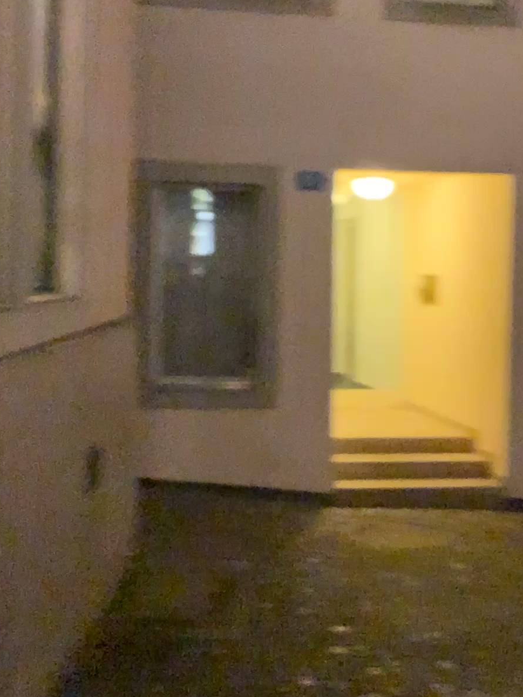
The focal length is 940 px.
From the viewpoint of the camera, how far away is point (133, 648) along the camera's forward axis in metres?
4.15

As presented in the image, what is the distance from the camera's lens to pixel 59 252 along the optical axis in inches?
157

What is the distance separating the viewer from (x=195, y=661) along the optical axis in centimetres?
405

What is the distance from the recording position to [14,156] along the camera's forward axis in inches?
131

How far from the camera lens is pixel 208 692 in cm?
374

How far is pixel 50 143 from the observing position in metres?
3.91

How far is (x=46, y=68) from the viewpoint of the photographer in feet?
12.8

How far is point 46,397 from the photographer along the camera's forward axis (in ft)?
11.7

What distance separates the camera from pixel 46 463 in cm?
351
